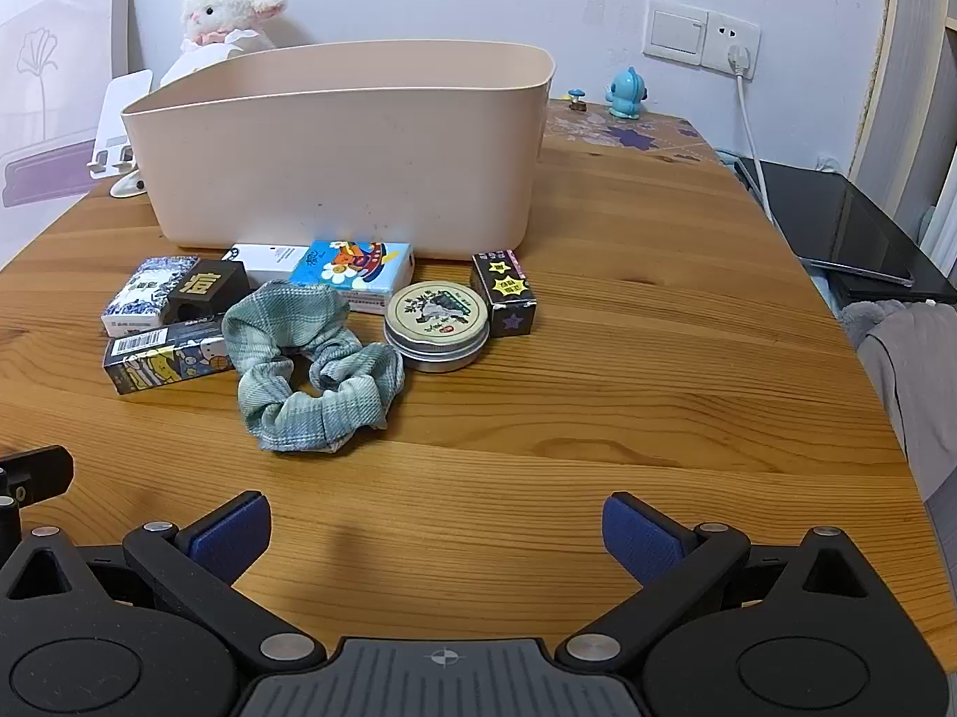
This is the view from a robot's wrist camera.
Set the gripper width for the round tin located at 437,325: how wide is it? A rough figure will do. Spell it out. Fifty-two millimetres.
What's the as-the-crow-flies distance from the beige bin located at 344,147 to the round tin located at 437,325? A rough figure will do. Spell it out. One hundred sixteen millimetres.
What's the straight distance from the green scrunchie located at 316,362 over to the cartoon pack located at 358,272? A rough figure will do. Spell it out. Seventy-three millimetres.
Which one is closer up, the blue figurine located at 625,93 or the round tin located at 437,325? The round tin.
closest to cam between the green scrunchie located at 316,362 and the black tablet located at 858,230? The green scrunchie.
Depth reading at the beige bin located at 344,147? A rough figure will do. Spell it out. Two hundred sixty-six millimetres.
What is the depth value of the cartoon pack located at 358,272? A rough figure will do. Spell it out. Two hundred eighty-seven millimetres.
